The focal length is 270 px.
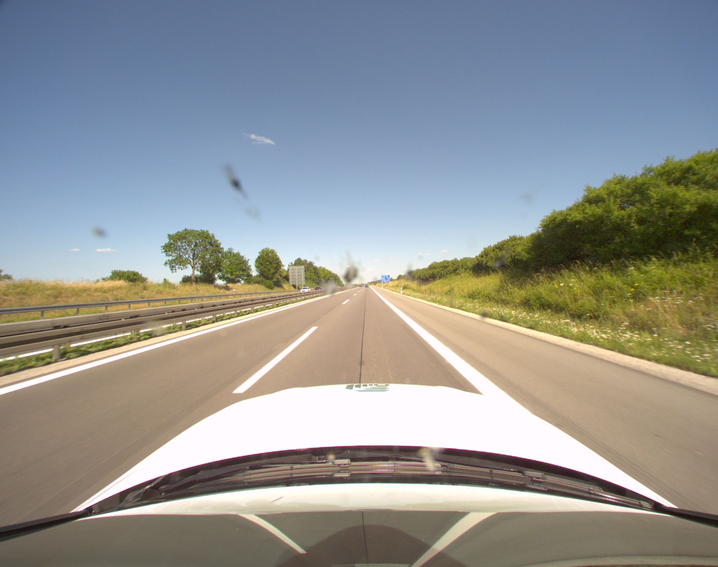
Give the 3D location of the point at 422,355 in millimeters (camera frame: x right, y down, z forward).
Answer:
(1253, 1540, 5724)

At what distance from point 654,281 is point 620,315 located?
1.64 m

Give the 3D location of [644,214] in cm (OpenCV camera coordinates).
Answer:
(1028, -245, 985)

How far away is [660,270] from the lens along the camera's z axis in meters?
8.68

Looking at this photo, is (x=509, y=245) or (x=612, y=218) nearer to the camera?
(x=612, y=218)

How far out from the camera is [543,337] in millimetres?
7519

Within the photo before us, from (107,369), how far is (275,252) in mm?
65250

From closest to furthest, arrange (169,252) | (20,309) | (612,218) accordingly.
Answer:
1. (612,218)
2. (20,309)
3. (169,252)

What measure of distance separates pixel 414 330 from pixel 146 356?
23.1 ft

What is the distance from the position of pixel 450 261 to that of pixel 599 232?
88.1 ft

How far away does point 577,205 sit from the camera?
1387 centimetres

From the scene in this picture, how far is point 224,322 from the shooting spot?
11.8 metres

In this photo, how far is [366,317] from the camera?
12375mm

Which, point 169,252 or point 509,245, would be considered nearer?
point 509,245

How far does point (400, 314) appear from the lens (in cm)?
1312

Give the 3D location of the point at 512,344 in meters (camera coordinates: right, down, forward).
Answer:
(3.61, 1.50, 6.52)

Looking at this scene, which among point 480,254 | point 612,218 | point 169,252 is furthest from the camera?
point 169,252

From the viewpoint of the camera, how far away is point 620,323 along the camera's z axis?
8.15m

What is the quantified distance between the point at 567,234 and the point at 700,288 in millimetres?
6756

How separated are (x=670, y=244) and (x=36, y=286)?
126 ft

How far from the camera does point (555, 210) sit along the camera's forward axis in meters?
14.1

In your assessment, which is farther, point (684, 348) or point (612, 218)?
point (612, 218)

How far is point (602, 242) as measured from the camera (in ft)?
40.5
